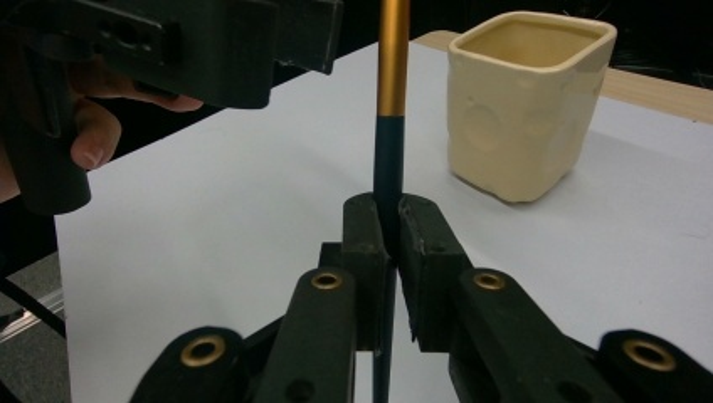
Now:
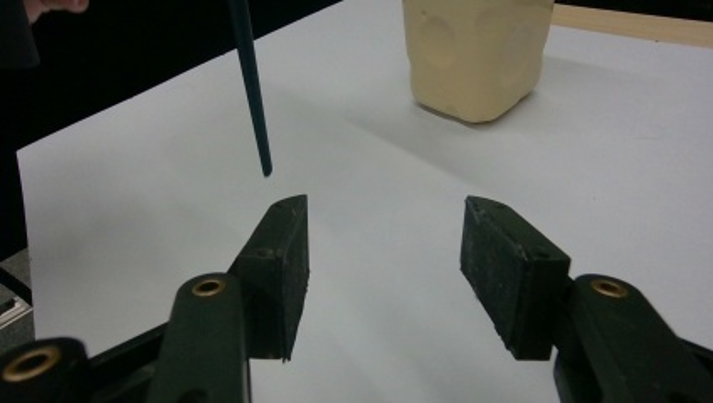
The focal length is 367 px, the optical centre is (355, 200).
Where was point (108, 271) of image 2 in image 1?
[146, 339]
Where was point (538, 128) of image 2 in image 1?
[577, 212]
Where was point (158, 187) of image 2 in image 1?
[194, 245]
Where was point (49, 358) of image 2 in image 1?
on the gripper
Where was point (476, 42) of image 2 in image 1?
[523, 135]
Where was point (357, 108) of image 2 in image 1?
hidden
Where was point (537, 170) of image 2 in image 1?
[578, 262]
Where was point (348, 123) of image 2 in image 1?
hidden
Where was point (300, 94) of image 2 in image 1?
[333, 150]
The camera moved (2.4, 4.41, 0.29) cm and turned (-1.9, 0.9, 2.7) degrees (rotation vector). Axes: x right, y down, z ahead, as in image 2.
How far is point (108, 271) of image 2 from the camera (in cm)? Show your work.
In image 1: (146, 339)
Lens distortion: small
Without the rotation = (146, 339) rotated by (1.9, -0.9, -2.7) degrees = (147, 336)
Shift in y = 336 - 271 = 65 px
Pixels from centre = 336 - 200 = 136 px
Depth = (focal length × move down - pixels from centre × move ahead) / shift = (367 × 4.41 - 136 × 0.29) / 65 = (1618.47 - 39.44) / 65 = 1579.03 / 65 = 24.3 cm
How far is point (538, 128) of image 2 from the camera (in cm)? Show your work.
In image 1: (577, 212)
Lens distortion: small
Without the rotation = (577, 212) rotated by (1.9, -0.9, -2.7) degrees = (569, 190)
Shift in y = 190 - 128 = 62 px
Pixels from centre = 190 - 200 = -10 px
Depth = (focal length × move down - pixels from centre × move ahead) / shift = (367 × 4.41 - (-10) × 0.29) / 62 = (1618.47 - (-2.9)) / 62 = 1621.37 / 62 = 26.2 cm
